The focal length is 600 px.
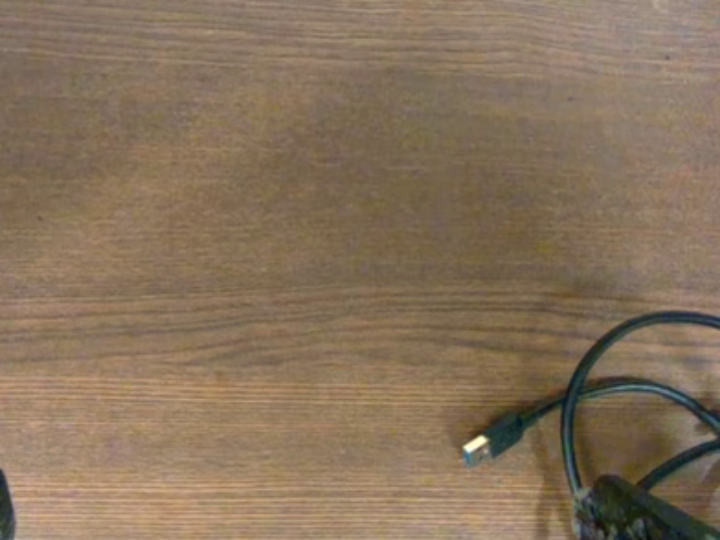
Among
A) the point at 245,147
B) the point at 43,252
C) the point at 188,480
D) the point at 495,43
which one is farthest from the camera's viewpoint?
the point at 495,43

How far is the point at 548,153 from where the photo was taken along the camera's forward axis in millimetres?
350

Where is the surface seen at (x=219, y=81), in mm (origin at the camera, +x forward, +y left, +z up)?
(334, 80, 106)

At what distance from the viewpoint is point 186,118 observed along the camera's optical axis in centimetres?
32.5

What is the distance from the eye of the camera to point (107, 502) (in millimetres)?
264

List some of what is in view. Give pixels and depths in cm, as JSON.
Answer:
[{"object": "gold-tipped plug", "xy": [478, 447], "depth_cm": 29.0}]

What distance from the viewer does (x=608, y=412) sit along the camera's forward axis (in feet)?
1.023

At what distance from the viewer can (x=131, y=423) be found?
0.903 feet

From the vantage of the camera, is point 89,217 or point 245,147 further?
point 245,147

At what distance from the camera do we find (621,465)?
0.305 meters

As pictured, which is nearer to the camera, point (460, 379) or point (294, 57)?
point (460, 379)

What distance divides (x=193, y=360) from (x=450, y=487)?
0.140m

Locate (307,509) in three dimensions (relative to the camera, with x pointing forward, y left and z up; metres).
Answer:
(0.277, 0.025, -0.113)

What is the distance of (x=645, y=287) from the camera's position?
0.335 m

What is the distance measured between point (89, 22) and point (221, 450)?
25.1 centimetres

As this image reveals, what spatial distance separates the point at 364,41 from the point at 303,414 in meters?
0.217

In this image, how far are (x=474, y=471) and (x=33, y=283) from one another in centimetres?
23.9

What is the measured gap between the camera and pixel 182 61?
1.099 ft
